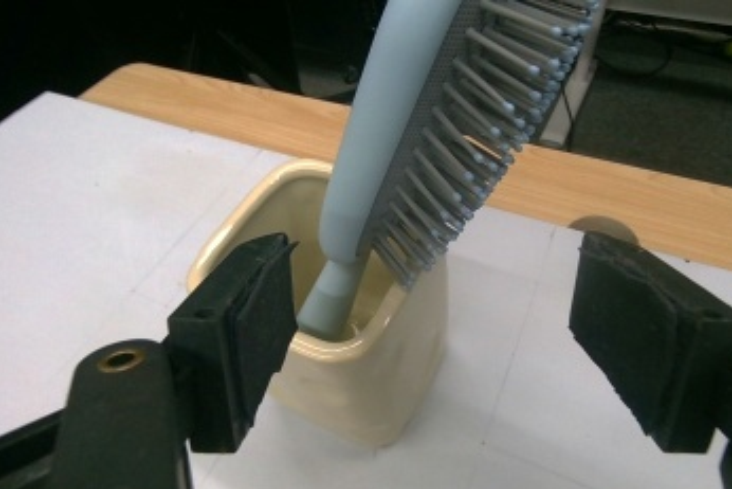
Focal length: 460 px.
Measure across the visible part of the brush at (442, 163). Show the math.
Actual size ≈ 4.2 cm
Endpoints: (348, 124), (494, 185)
Size in pixels = √((494 − 348)² + (185 − 124)²) = 158 px
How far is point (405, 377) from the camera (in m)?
0.184
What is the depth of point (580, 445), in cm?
22.0
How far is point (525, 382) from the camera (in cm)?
24.1
